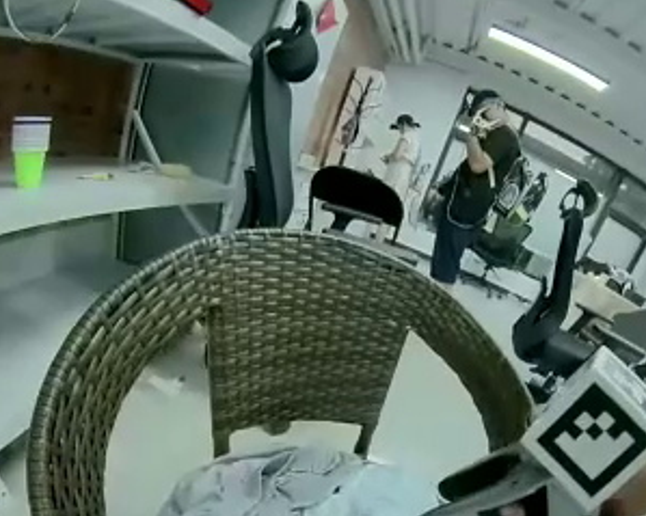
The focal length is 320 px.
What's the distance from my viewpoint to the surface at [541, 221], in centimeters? 424.2 centimeters
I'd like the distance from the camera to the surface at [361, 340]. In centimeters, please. 44.1 centimeters
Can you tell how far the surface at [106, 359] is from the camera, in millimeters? 245 millimeters
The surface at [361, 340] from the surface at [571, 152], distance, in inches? 206.3 inches
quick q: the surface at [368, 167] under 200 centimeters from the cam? no
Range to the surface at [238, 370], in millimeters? 375 millimeters
